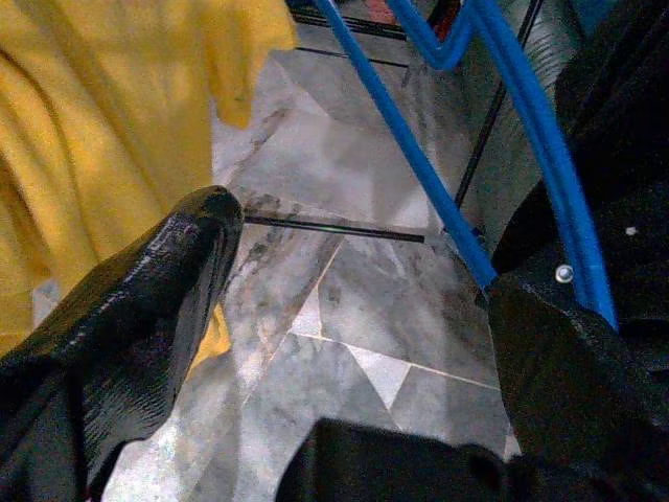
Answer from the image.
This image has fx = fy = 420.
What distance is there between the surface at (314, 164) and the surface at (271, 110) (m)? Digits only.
0.192
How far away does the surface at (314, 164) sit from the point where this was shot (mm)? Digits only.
999
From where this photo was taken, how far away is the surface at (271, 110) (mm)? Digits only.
1055
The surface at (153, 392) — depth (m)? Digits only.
0.067
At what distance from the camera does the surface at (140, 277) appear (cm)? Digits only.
6.3
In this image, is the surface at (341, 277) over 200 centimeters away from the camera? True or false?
false
